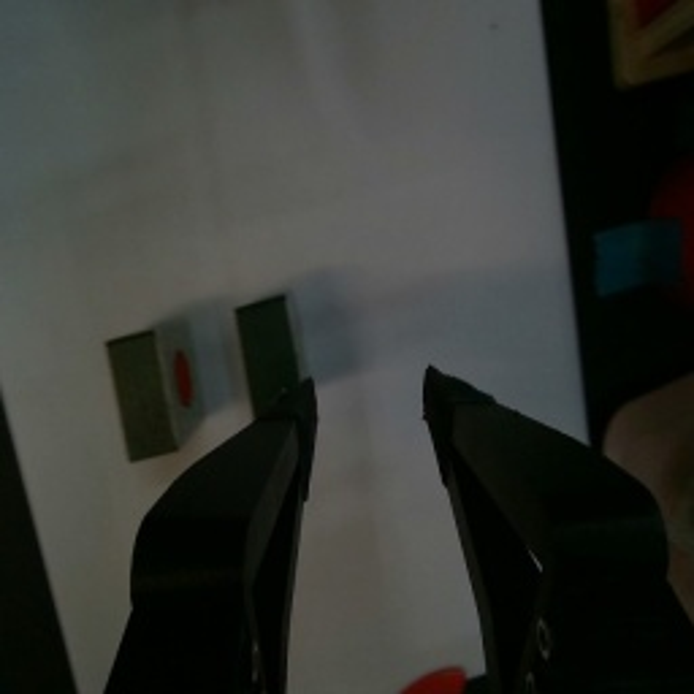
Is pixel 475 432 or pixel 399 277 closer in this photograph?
pixel 475 432

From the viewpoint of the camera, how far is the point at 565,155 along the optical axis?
0.660 feet

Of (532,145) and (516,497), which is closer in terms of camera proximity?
(516,497)

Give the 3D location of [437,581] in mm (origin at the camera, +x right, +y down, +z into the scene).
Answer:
(45, 90, 218)

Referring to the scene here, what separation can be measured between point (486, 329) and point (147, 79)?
0.578 ft

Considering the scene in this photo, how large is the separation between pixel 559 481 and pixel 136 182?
187 mm

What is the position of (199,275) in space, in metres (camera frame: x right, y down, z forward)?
(-0.069, -0.025, 0.193)

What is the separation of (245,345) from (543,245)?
0.478ft

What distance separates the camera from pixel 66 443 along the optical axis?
0.20 metres

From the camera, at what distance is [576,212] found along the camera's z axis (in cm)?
20.4

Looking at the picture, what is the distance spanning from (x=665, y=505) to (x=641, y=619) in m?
0.20

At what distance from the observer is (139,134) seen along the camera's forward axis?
0.608 ft

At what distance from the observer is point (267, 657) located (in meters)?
0.10

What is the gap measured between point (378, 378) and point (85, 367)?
0.14m

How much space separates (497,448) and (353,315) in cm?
11.7

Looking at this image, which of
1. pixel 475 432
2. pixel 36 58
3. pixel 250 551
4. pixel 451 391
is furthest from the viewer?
pixel 36 58

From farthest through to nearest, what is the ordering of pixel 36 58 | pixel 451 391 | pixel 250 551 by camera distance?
pixel 36 58
pixel 451 391
pixel 250 551

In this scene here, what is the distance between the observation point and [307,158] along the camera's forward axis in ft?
0.63

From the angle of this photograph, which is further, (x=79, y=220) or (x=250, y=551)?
(x=79, y=220)

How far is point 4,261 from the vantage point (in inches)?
7.34

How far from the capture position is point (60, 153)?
184 millimetres

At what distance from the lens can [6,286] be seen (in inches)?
7.38

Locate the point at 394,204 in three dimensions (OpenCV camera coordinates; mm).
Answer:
(21, -50, 197)
